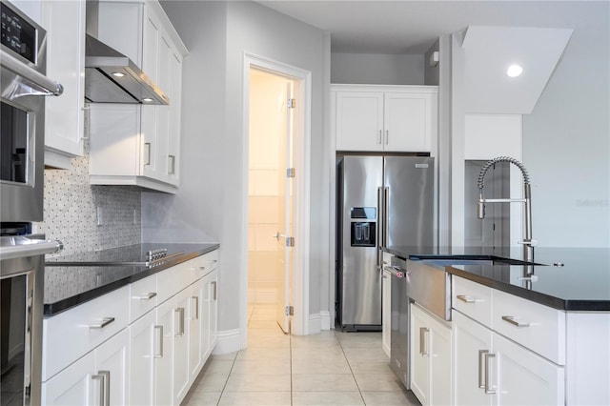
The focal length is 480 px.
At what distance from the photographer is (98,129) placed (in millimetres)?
2732

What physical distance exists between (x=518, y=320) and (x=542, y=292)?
189 millimetres

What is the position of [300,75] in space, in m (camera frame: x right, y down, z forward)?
(-0.04, -1.16, 4.35)

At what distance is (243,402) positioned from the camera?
8.96 ft

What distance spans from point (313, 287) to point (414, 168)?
1.48m

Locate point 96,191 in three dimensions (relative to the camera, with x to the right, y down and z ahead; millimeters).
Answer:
(-1228, -70, 2818)

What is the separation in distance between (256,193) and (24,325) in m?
4.96

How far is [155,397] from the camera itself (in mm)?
1970

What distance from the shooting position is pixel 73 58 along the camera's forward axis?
5.41 feet

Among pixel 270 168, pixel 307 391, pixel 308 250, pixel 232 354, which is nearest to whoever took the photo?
pixel 307 391

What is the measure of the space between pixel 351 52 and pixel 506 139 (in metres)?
1.92

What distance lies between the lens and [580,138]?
552 centimetres

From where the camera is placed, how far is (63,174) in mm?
2369

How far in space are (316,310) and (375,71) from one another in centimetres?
273

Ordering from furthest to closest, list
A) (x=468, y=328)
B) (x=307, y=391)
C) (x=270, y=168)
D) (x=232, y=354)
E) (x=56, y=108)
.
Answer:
(x=270, y=168) → (x=232, y=354) → (x=307, y=391) → (x=468, y=328) → (x=56, y=108)

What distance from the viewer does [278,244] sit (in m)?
4.73

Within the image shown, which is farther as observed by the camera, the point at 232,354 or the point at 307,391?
the point at 232,354

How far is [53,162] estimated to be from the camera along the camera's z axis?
1.64 m

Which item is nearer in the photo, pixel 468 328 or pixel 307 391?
pixel 468 328

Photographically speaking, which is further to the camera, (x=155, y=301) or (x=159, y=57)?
(x=159, y=57)

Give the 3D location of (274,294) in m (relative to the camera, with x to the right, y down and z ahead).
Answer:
(-0.38, 1.12, 5.89)

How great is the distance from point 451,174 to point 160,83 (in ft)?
9.51

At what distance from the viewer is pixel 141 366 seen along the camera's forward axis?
180 cm
